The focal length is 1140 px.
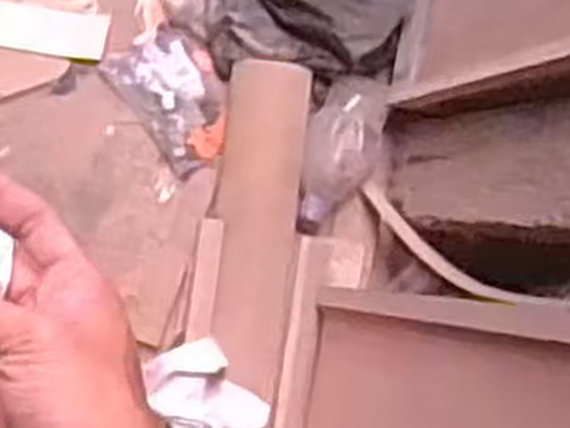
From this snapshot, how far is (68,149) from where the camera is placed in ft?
4.334

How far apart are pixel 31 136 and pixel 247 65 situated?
0.265 metres

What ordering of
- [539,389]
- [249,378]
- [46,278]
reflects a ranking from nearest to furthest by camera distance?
1. [46,278]
2. [539,389]
3. [249,378]

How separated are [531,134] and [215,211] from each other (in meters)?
0.398

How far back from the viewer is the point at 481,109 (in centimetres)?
115.6

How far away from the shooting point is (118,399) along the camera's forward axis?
437 millimetres

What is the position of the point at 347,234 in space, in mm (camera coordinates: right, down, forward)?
(73, 24, 1376)

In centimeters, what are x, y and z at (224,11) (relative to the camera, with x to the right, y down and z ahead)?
(-7.0, -23.4, 131.4)

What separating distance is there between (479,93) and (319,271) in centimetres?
30.2

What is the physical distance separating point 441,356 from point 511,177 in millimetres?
178

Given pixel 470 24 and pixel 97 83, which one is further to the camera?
pixel 97 83

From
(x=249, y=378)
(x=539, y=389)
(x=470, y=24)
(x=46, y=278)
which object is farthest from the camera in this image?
(x=249, y=378)

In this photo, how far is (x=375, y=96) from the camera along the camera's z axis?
1326 millimetres

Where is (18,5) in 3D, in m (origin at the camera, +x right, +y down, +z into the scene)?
(-0.309, -0.243, 1.298)

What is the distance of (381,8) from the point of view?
4.232ft

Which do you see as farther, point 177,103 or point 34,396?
point 177,103

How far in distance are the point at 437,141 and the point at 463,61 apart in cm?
13.6

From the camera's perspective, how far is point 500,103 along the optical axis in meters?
1.118

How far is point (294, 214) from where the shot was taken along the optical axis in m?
1.323

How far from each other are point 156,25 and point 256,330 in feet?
1.215

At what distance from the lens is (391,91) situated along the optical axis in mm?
1305

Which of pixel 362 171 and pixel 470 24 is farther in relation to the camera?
pixel 362 171

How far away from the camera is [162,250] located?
4.417 ft
